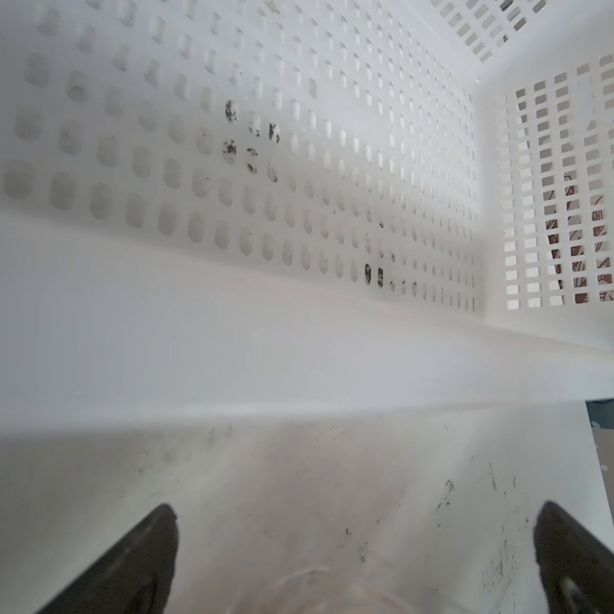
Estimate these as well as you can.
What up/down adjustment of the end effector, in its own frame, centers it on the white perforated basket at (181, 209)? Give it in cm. 6.0 cm up
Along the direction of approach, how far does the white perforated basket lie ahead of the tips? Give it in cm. about 7.4 cm
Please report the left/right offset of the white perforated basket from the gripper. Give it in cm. 6.4 cm to the left
